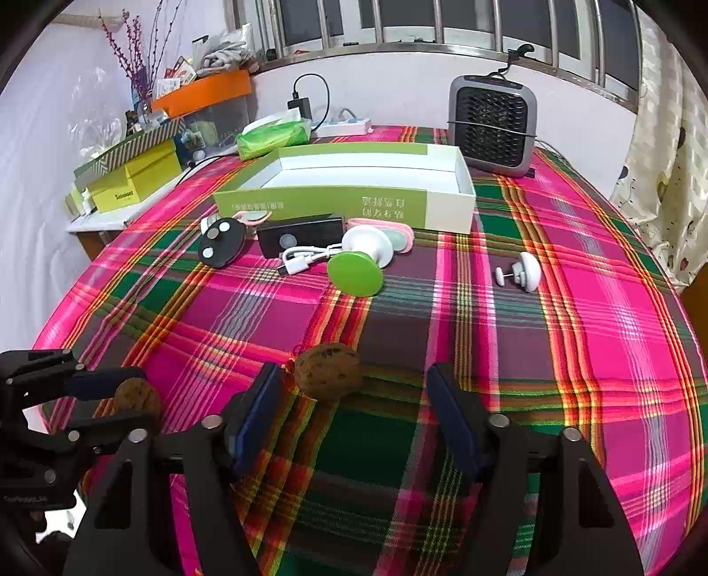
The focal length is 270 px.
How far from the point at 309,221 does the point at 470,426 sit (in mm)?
161

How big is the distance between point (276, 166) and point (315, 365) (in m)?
0.315

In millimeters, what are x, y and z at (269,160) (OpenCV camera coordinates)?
(-109, -180, 316)

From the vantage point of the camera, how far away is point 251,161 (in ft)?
1.398

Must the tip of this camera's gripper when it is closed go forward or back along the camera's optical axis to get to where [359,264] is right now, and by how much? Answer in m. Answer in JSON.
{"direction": "forward", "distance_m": 0.021}

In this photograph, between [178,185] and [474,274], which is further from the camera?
[178,185]

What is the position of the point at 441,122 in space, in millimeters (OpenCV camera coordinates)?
(213, -414, 524)

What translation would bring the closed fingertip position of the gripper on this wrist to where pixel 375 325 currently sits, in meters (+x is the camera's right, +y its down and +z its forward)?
(0.012, -0.021, 0.022)

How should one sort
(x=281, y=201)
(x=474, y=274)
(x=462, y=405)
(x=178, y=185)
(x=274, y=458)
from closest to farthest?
(x=462, y=405) → (x=274, y=458) → (x=474, y=274) → (x=281, y=201) → (x=178, y=185)

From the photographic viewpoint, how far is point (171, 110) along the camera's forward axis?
466mm

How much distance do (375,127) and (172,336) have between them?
579 millimetres

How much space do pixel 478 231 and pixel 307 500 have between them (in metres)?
0.220

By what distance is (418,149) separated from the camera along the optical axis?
28.7cm

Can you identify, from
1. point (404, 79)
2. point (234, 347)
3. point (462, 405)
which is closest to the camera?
point (462, 405)

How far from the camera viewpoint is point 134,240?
0.923 feet

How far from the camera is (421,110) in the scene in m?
0.520

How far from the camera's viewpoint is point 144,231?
295mm

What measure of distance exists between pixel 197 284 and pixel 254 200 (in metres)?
0.091

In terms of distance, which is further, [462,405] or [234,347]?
[234,347]

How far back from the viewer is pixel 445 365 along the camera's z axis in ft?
0.337

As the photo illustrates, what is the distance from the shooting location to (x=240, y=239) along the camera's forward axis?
0.669 ft

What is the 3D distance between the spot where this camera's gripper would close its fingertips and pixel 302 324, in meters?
0.045

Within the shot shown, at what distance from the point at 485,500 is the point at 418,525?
5.4cm

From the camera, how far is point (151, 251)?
0.250 m

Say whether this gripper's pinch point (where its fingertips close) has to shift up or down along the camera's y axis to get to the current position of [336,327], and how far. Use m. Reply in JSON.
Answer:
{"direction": "up", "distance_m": 0.020}

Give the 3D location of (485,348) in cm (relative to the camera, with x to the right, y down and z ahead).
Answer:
(7.1, 2.7, 13.1)

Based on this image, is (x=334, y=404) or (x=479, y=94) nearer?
(x=334, y=404)
